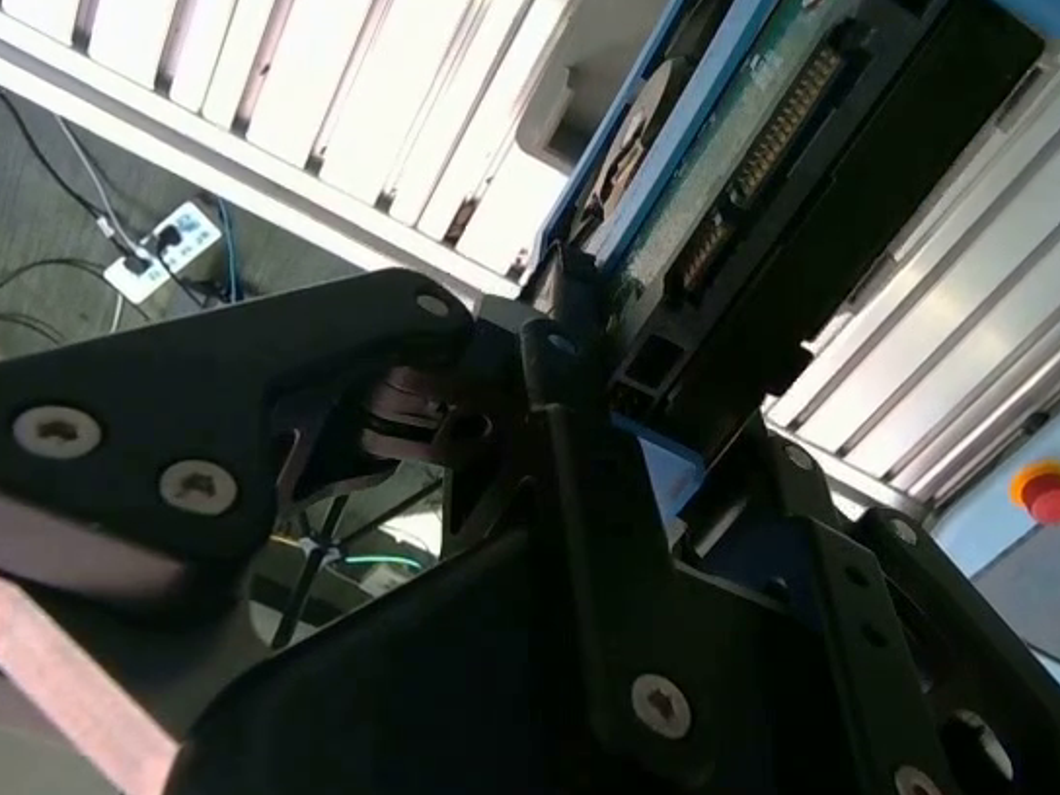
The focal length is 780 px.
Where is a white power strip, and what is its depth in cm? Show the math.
Position in the image: (197, 230)
Edge pixels: (148, 236), (180, 274)
Apparent size = √((180 - 148)² + (274 - 236)²) = 50 px
Physical size ≈ 8.0 cm
Distance = focal length · physical size / apparent size = 780 · 8.0 / 50 = 124.8 cm
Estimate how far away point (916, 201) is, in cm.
10.1
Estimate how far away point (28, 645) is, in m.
0.063
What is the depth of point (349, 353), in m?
0.094
